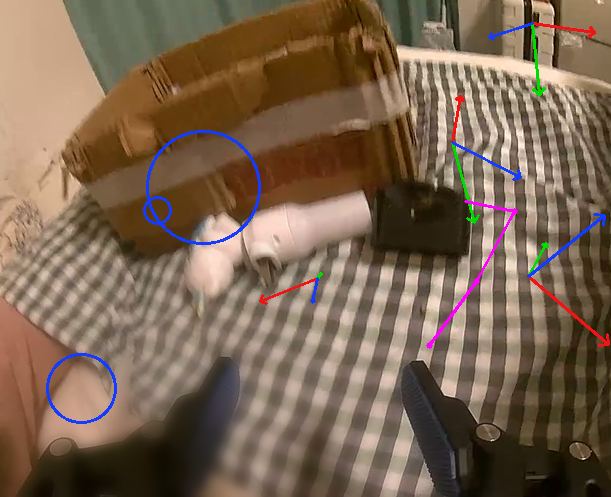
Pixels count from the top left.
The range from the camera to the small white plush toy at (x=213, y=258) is 24.6 cm.
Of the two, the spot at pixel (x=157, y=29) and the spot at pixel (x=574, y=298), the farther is the spot at pixel (x=157, y=29).
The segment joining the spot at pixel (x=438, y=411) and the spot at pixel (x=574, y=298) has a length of 17.4 cm.
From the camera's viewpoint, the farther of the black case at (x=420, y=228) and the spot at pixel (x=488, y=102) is the spot at pixel (x=488, y=102).
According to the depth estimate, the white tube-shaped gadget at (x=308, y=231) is 25.0 cm from the camera.
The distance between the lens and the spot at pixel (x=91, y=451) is 6.3 cm.
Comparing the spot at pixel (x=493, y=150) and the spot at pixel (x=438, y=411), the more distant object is the spot at pixel (x=493, y=150).
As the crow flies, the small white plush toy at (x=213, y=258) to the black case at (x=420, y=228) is 15.2 cm.
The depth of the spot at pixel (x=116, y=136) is 20.0 cm.
